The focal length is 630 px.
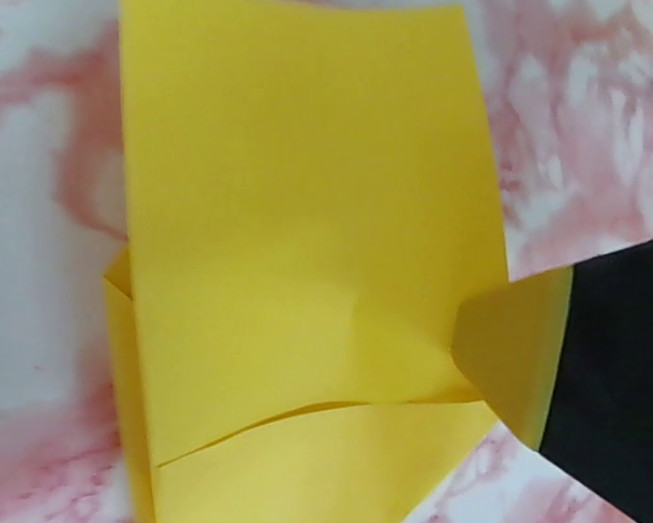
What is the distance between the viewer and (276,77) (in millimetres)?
159

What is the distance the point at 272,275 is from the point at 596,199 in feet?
0.57

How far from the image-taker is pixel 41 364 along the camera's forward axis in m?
0.13

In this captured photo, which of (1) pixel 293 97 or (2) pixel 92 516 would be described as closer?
(2) pixel 92 516

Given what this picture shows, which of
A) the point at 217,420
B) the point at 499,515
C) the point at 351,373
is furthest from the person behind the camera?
the point at 499,515

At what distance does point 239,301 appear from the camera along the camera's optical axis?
151 millimetres

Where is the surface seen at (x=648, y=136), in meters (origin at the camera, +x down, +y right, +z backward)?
(-0.066, 0.179, -0.304)

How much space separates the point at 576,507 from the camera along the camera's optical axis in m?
0.25

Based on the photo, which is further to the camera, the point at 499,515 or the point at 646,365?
the point at 499,515

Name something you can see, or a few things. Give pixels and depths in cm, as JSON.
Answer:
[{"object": "paper", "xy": [306, 203], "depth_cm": 16.1}]

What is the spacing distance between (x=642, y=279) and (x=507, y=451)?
0.13 meters

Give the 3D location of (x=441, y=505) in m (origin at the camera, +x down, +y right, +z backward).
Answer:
(0.081, 0.041, -0.198)

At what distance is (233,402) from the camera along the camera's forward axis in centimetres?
15.0

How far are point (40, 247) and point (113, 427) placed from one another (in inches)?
1.76

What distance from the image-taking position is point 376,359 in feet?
0.56

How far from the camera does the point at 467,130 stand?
0.633ft

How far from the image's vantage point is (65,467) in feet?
0.42

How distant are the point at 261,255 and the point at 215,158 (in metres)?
0.03
